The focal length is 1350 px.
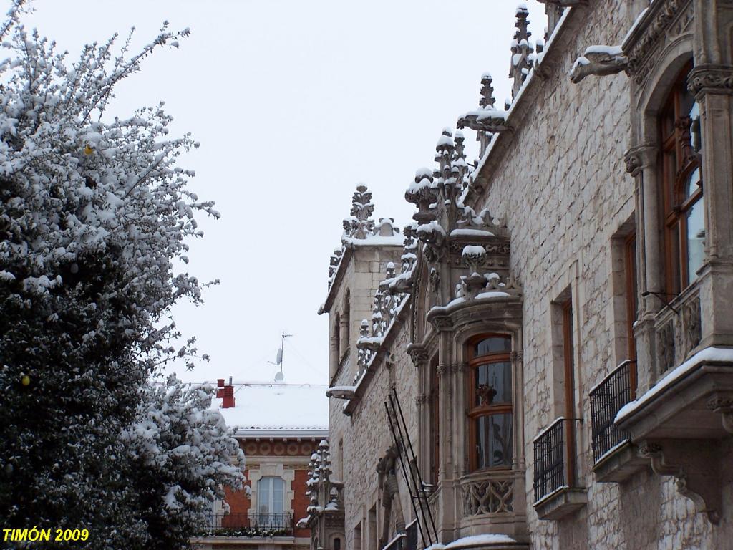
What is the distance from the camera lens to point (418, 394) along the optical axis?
20.1m

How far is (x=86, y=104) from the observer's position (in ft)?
49.0

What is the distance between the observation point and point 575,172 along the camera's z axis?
1475cm

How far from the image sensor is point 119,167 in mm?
14969

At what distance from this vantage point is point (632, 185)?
1285 cm

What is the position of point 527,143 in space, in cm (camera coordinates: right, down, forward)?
(203, -165, 1698)

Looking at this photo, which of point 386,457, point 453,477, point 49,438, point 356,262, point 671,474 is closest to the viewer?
point 671,474

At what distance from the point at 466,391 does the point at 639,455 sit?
6.13 m

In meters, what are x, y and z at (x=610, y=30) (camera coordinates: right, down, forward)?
(2.51, -2.51, 13.88)

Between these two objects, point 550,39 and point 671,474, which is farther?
point 550,39

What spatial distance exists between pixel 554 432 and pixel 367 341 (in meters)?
13.5

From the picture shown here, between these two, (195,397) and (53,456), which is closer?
(53,456)

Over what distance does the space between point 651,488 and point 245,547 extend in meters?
39.4

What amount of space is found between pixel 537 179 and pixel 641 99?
4932mm

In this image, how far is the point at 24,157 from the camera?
13.2 m

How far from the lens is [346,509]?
112 feet

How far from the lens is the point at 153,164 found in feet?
50.5

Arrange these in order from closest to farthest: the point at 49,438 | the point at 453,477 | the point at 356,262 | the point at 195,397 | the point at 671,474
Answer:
the point at 671,474 → the point at 49,438 → the point at 453,477 → the point at 195,397 → the point at 356,262

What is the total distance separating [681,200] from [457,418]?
23.6 feet

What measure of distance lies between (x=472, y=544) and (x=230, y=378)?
140 feet

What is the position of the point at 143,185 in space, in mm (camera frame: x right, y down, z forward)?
(-2548, -1018, 15469)

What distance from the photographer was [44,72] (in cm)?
1472

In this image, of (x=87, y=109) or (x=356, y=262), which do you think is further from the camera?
(x=356, y=262)
